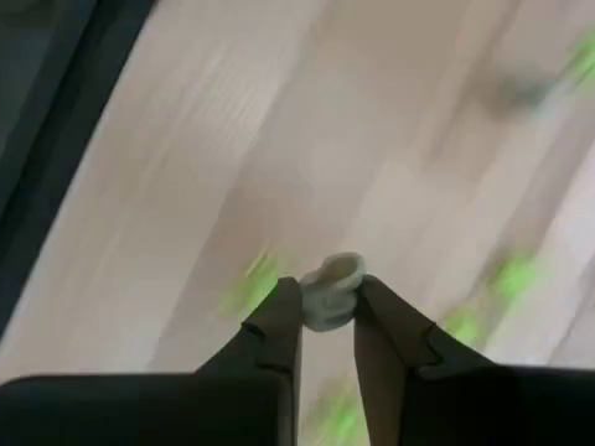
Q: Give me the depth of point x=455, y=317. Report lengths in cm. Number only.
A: 18.0
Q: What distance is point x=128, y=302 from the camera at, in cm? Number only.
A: 13.0
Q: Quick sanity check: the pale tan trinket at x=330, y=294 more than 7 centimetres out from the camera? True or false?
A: True.
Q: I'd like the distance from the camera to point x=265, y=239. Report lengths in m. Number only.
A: 0.142
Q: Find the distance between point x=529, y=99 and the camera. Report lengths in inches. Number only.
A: 6.5
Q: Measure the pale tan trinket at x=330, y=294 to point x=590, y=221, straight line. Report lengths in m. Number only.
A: 0.165
